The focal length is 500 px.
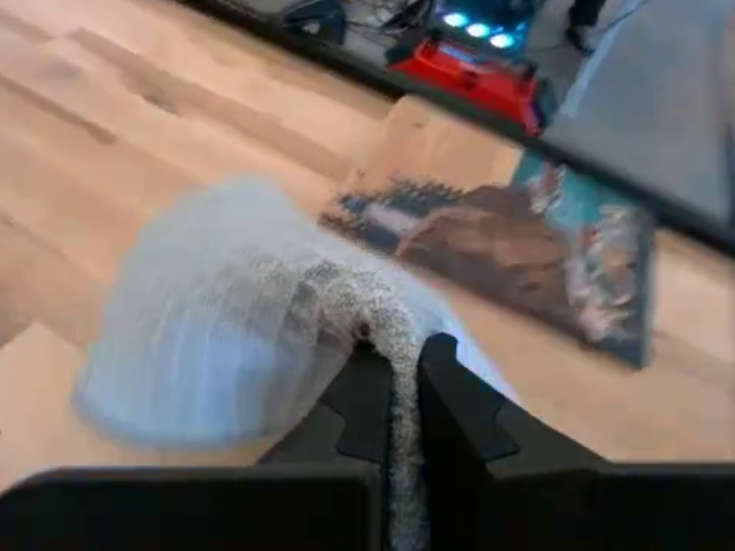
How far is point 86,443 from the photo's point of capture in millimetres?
208

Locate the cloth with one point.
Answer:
(235,329)

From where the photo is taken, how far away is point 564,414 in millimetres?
278

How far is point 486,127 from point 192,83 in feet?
0.768

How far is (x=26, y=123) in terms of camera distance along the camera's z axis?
0.312m

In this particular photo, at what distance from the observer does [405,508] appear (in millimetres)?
84

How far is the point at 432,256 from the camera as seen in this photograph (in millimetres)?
320

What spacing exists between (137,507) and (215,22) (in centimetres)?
48.7

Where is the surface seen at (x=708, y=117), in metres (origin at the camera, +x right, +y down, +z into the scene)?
(1.754, -0.816, 2.627)

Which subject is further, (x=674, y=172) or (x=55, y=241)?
(x=674, y=172)

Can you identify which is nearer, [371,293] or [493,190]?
[371,293]

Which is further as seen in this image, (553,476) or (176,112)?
(176,112)

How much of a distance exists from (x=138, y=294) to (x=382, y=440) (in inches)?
8.74

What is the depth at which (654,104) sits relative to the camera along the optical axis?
8.408ft

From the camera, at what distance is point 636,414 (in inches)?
11.43

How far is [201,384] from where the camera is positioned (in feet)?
0.720

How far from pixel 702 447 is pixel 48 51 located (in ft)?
1.656

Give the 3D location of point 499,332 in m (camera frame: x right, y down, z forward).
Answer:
(0.079, 0.034, 0.301)
